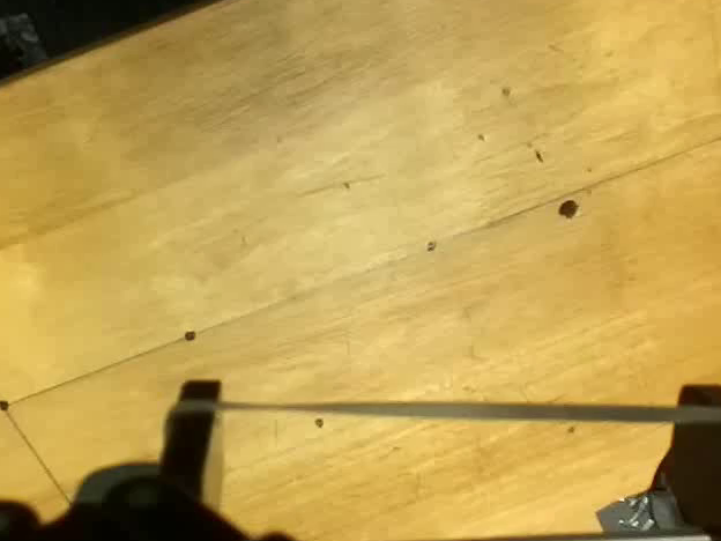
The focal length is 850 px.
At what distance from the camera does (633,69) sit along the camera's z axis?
404 mm

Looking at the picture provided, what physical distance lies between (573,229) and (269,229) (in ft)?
0.50

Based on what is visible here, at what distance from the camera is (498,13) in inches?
15.02

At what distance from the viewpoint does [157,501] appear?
112mm

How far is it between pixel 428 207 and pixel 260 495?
0.626ft

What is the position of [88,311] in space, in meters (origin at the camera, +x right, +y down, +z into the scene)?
(-0.135, 0.020, 0.412)

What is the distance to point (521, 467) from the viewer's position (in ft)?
1.62

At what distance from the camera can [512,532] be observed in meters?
0.51

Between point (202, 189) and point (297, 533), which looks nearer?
point (202, 189)

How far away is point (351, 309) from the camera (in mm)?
434

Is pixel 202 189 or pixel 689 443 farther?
pixel 202 189

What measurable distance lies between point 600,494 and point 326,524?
0.535 ft

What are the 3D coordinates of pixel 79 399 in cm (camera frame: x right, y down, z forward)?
(-14.8, 6.8, 43.2)

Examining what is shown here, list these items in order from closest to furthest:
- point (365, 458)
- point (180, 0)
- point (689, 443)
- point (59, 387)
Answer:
point (689, 443) → point (59, 387) → point (365, 458) → point (180, 0)

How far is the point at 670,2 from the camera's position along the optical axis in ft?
1.29

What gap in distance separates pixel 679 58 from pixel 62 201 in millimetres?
292

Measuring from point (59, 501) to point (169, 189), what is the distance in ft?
0.64

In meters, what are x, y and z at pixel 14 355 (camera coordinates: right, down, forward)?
(-0.175, 0.043, 0.415)

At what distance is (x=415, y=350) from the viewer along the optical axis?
17.73 inches

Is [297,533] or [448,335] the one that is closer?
[448,335]

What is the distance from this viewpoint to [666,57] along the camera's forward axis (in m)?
0.40

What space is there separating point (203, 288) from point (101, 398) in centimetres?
8.4

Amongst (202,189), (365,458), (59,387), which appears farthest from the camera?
(365,458)
